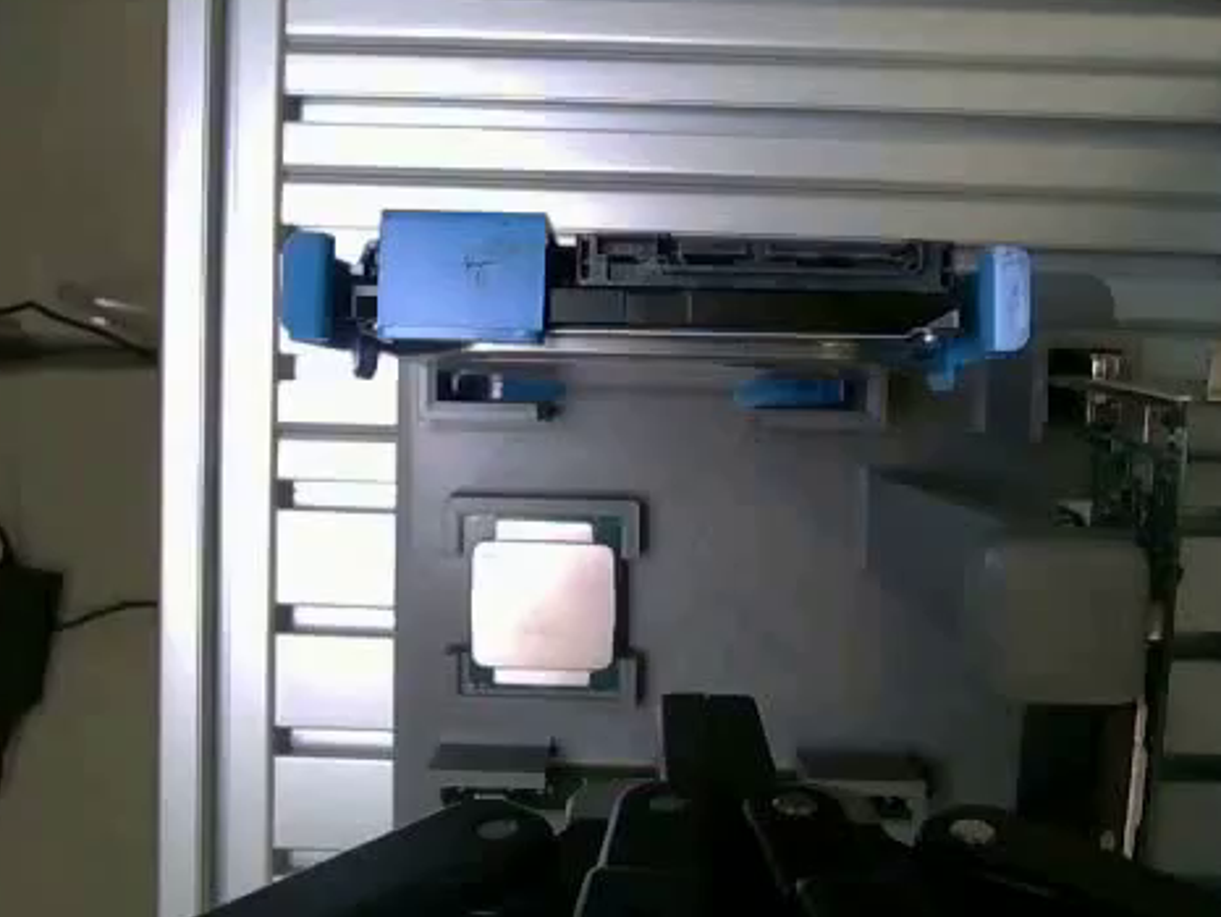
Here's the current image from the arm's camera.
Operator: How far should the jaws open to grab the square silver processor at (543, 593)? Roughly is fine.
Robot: 4cm
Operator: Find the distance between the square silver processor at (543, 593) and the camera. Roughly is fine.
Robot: 30cm
